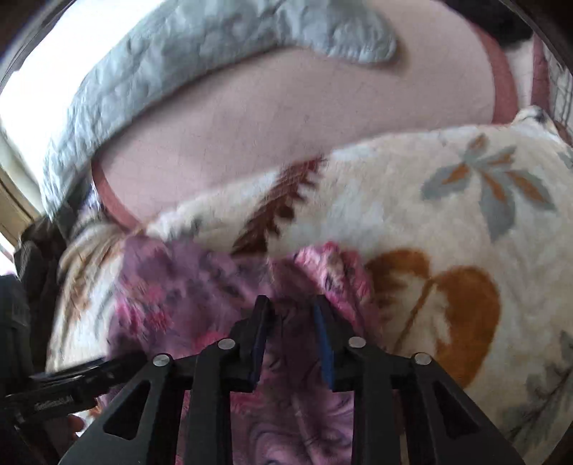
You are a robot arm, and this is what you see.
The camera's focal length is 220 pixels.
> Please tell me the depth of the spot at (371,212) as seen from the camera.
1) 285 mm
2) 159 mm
2)
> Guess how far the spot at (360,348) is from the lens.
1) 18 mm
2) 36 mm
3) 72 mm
3)
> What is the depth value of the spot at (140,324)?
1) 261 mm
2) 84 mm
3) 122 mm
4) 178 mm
3)
